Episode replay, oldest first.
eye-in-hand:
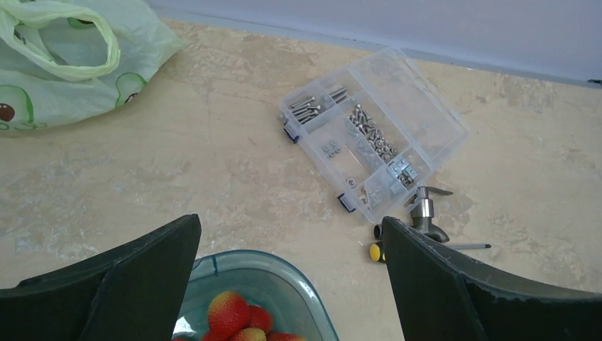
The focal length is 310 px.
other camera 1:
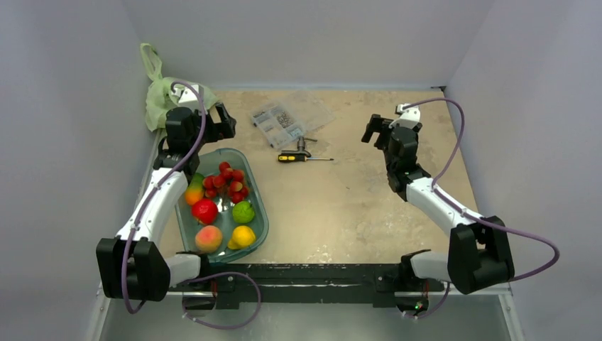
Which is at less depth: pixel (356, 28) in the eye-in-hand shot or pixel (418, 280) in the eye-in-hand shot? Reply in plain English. Comparing pixel (356, 28) in the eye-in-hand shot with pixel (418, 280) in the eye-in-hand shot, the nearer to the camera is pixel (418, 280) in the eye-in-hand shot.
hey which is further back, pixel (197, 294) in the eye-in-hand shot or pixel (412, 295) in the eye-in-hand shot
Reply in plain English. Between pixel (412, 295) in the eye-in-hand shot and pixel (197, 294) in the eye-in-hand shot, the one that lies farther from the camera is pixel (197, 294) in the eye-in-hand shot.
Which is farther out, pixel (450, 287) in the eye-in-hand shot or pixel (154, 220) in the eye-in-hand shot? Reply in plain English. Out of pixel (450, 287) in the eye-in-hand shot and pixel (154, 220) in the eye-in-hand shot, the one further from the camera is pixel (154, 220) in the eye-in-hand shot.
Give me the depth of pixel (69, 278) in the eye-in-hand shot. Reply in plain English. The distance between the lens and pixel (69, 278) in the eye-in-hand shot is 7 centimetres.
